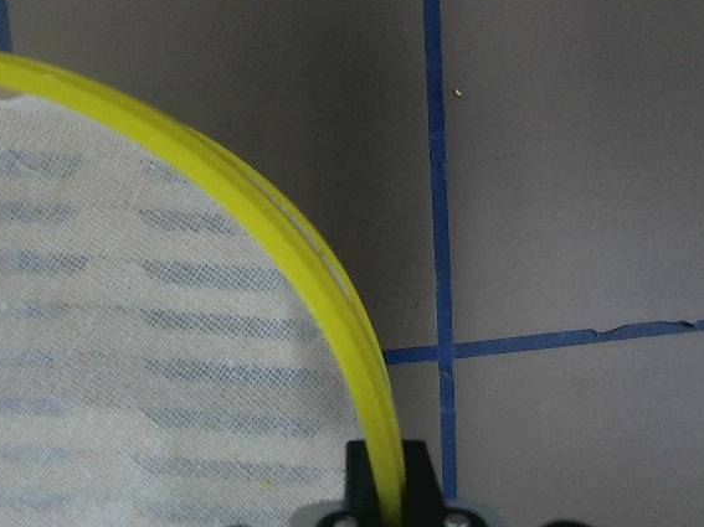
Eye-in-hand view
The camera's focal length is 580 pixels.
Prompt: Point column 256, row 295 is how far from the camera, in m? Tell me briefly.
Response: Roughly 0.153m from the viewpoint.

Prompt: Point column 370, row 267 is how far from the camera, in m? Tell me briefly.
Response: Roughly 0.349m from the viewpoint.

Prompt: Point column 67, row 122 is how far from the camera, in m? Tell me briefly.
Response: Roughly 0.144m from the viewpoint.

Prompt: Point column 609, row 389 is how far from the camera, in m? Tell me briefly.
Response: Roughly 0.390m from the viewpoint.

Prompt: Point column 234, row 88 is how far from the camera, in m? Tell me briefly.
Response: Roughly 0.322m from the viewpoint.

